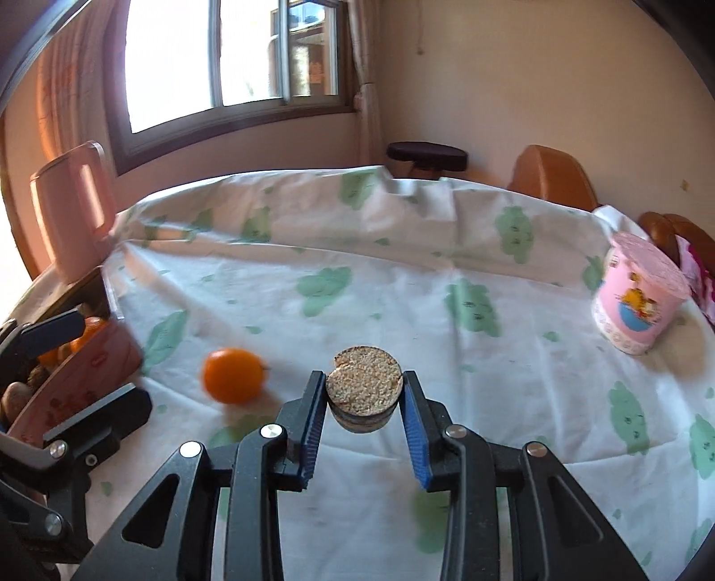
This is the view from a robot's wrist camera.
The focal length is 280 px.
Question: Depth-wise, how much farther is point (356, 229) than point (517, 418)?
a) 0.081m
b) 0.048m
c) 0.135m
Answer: c) 0.135m

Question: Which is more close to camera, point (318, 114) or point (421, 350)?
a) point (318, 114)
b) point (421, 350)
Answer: b) point (421, 350)

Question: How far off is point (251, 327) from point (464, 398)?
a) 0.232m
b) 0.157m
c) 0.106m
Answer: b) 0.157m

